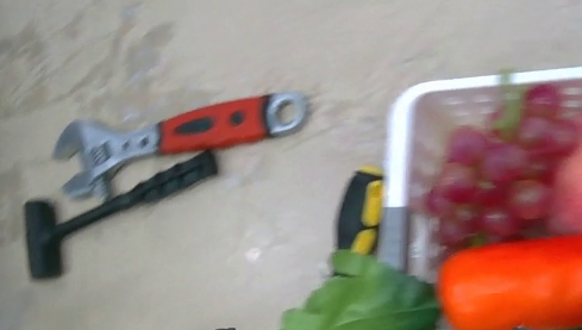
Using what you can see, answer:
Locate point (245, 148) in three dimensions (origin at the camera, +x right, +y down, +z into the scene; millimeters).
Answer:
(-34, -12, 419)

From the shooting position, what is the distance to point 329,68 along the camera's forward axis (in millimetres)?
397

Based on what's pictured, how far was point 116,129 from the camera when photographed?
0.498 meters

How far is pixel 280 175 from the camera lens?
0.396 meters

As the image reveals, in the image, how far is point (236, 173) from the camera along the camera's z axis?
1.371ft

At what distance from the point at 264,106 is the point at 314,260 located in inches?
4.80

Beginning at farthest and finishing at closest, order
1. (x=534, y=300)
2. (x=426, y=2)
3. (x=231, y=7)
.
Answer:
(x=231, y=7)
(x=426, y=2)
(x=534, y=300)

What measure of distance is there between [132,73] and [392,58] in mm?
251

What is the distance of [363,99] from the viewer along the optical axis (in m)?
0.375

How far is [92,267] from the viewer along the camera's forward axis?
474mm

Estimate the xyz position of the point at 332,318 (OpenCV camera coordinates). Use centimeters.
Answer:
(2.1, 7.7, 25.3)

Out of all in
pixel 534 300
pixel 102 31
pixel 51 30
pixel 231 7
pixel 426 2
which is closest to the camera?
pixel 534 300

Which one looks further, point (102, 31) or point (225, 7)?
point (102, 31)

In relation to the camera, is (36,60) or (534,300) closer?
(534,300)

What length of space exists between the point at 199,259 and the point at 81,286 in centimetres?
12.9

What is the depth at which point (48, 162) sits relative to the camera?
1.756 feet

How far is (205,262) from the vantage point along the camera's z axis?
1.356ft

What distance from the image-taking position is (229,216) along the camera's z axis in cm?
41.2

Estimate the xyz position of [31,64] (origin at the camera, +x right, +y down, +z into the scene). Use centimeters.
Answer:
(-26.0, -9.9, 58.5)

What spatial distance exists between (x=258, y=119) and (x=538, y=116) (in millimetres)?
225

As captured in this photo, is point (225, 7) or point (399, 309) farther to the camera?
point (225, 7)

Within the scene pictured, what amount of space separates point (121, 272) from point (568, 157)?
14.46 inches

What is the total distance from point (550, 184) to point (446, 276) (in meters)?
0.066
